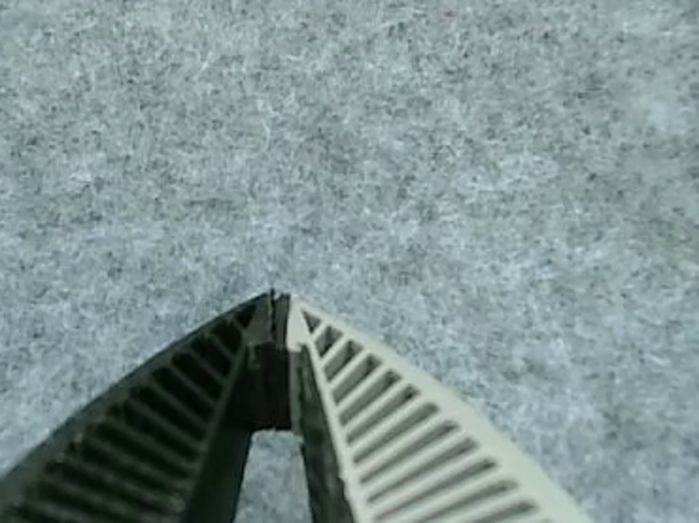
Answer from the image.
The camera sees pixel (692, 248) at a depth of 14 cm.
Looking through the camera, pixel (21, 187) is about 14 cm away.
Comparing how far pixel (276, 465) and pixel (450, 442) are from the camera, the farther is pixel (276, 465).
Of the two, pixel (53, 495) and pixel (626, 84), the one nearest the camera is pixel (53, 495).
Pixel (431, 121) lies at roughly 14 cm from the camera.
